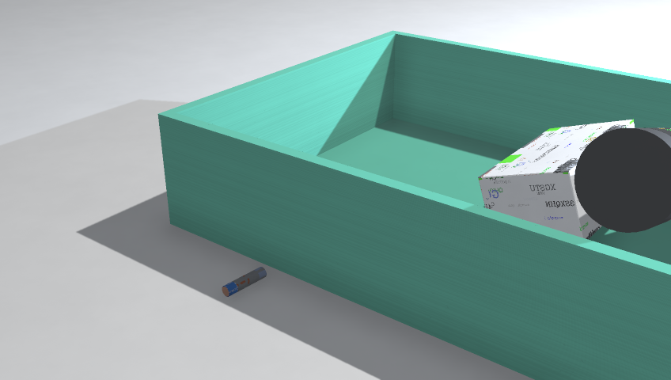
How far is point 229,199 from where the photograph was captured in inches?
28.88

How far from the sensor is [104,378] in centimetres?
58.7

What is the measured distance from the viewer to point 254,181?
27.65 inches

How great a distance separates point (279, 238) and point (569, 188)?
0.852ft

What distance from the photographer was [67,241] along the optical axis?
2.549 ft

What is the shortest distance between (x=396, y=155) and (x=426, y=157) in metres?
0.04

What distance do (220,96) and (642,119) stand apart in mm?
458

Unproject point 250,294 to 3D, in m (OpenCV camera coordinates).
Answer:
(-0.075, 0.091, 0.689)

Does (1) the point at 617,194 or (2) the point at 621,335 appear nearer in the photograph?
(2) the point at 621,335

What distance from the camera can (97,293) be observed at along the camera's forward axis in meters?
0.69

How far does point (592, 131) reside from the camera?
0.79m

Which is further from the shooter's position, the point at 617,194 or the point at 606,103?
the point at 606,103

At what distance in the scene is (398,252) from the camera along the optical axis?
62.3 cm

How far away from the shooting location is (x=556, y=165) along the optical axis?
0.71 meters

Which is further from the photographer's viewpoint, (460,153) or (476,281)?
(460,153)

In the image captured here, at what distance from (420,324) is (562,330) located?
12.4 centimetres

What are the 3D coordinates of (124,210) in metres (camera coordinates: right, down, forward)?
(-0.224, 0.022, 0.835)

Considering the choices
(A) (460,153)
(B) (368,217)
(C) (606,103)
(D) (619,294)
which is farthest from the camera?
(A) (460,153)

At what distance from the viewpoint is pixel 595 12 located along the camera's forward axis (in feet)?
5.40

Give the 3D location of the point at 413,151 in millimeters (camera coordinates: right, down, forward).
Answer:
(96, -47, 968)

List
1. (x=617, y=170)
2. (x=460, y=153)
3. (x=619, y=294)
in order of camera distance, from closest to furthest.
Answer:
(x=619, y=294)
(x=617, y=170)
(x=460, y=153)

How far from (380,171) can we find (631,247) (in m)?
0.29

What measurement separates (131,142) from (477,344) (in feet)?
1.89
